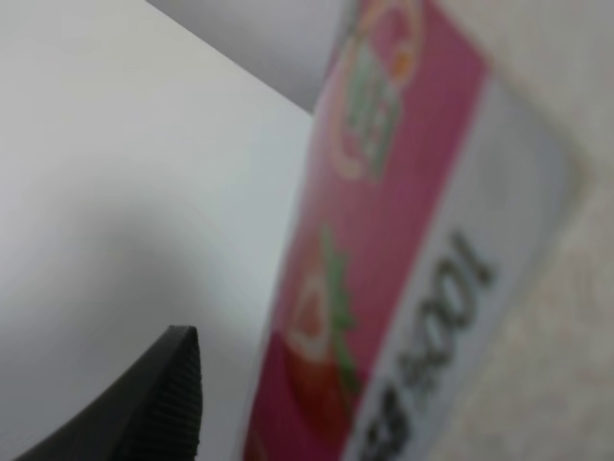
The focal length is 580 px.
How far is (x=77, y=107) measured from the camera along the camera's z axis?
0.959ft

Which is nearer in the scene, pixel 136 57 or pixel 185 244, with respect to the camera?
pixel 185 244

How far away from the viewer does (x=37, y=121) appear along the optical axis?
27.3 cm

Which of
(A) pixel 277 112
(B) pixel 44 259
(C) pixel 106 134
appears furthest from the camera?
(A) pixel 277 112

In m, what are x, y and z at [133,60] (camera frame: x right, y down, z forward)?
(-0.101, -0.103, 0.345)

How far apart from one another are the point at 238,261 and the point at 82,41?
0.18 metres

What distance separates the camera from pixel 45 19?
1.108 ft

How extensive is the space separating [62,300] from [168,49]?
210mm

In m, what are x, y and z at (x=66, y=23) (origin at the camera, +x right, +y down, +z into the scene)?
(-0.140, -0.124, 0.343)

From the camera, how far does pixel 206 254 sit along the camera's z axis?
0.827 feet

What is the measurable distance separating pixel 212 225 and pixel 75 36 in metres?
0.16

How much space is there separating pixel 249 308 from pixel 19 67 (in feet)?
0.57

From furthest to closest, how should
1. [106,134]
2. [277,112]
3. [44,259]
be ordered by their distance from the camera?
[277,112] > [106,134] > [44,259]

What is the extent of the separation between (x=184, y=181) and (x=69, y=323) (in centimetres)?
9.6

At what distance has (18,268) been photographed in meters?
0.21

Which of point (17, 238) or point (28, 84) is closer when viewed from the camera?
point (17, 238)

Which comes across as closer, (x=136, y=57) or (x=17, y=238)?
(x=17, y=238)

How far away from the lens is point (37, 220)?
230 millimetres

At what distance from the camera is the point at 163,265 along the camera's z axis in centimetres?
24.1

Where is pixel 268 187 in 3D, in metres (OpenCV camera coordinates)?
(-0.019, -0.024, 0.305)

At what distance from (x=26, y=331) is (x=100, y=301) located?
0.091ft

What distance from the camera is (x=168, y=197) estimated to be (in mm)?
269

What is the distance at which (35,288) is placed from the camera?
210mm
